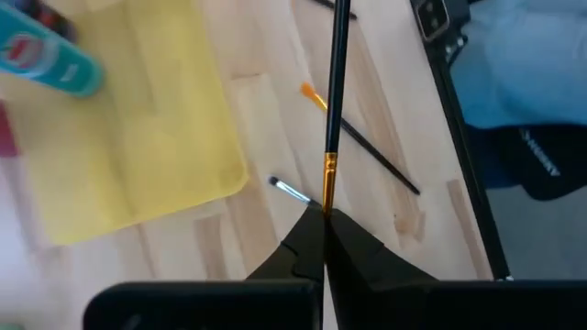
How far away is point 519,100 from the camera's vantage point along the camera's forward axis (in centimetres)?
47.1

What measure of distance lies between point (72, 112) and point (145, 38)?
0.114 metres

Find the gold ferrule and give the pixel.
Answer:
(327, 187)

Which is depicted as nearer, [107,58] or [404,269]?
[404,269]

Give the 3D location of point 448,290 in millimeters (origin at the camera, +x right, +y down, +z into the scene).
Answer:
(18, 14, 35)

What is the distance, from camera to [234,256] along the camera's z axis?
1.080ft

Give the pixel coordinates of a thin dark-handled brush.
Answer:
[335, 82]

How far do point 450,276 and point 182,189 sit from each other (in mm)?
324

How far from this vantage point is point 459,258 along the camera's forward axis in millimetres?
346

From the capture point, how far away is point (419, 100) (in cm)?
34.7

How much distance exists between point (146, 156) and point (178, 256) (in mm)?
116

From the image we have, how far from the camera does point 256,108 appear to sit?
1.101ft

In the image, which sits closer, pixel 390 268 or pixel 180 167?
pixel 390 268

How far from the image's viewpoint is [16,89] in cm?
31.9

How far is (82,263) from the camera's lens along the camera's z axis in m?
0.318

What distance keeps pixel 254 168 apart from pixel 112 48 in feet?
0.678

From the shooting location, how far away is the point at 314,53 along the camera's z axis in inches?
13.43

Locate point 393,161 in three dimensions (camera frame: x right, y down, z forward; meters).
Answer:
(0.112, -0.007, 0.344)
